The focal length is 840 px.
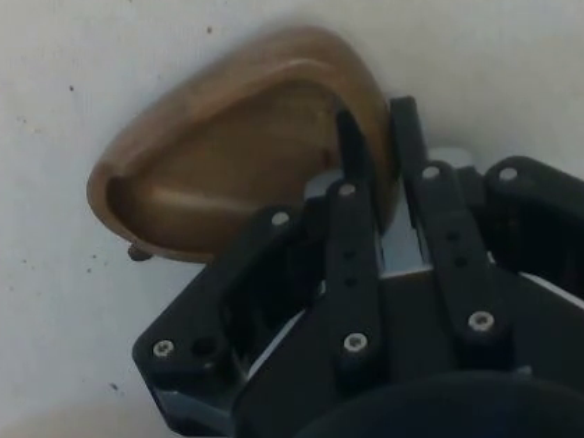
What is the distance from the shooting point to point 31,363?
340 millimetres

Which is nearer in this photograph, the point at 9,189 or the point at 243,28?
the point at 243,28

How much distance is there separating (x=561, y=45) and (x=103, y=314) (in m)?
0.189

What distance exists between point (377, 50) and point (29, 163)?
0.123 metres

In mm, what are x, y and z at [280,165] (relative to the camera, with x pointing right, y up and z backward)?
(-3, 16, -255)

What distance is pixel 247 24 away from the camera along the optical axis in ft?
0.862

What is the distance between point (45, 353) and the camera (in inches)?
13.26

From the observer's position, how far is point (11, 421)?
1.174 feet

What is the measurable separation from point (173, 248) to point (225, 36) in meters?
0.067

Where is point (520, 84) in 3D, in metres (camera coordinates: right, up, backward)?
(0.072, 0.042, -0.272)

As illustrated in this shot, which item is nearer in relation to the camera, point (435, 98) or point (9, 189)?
point (435, 98)

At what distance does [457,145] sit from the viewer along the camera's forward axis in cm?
28.4

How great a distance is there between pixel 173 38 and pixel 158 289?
9.9cm

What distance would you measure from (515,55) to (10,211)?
17.8 centimetres

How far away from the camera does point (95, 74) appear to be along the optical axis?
272mm

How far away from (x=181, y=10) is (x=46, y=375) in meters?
0.166

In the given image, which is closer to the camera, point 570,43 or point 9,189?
point 570,43

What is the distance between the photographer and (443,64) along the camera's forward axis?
269 mm

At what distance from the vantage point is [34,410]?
35.4 centimetres

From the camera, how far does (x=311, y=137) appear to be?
0.821ft

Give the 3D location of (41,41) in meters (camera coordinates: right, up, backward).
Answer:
(-0.078, 0.055, -0.267)
